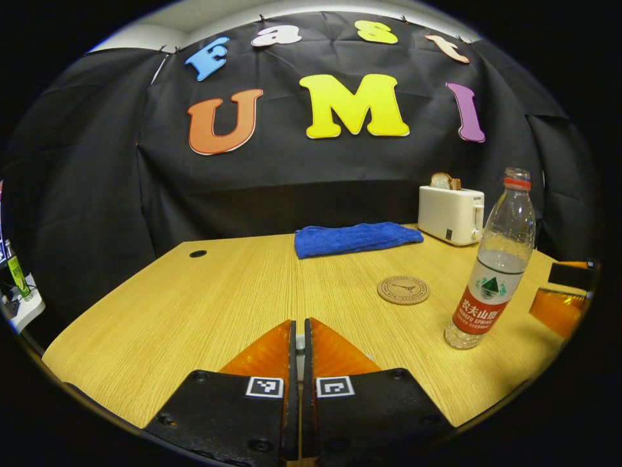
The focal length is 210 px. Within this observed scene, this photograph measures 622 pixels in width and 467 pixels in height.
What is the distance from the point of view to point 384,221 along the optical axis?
26.84 inches

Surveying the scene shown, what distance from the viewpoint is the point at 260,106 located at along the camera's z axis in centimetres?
60.8

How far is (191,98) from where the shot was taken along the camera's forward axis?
60.2 cm

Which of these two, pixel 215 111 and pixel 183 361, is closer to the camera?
pixel 183 361

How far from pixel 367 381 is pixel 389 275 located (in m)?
0.33

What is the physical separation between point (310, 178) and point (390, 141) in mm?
313

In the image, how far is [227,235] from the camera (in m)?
0.72

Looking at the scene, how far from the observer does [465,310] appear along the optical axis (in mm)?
154

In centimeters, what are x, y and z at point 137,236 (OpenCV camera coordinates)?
(-70.2, 0.8, 62.1)

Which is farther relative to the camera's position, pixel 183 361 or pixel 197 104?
pixel 197 104

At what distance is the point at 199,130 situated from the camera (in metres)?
0.63

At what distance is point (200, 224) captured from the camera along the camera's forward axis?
0.71 metres

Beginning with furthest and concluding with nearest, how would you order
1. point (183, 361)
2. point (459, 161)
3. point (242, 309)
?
point (459, 161) > point (242, 309) > point (183, 361)

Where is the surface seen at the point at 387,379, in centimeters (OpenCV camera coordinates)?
(3.4, 7.0, 6.3)

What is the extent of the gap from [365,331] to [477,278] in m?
0.15

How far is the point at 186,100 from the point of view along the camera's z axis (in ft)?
1.97

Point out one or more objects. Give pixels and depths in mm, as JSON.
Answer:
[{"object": "coaster", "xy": [402, 290], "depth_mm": 301}]

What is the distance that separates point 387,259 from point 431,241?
0.19 metres
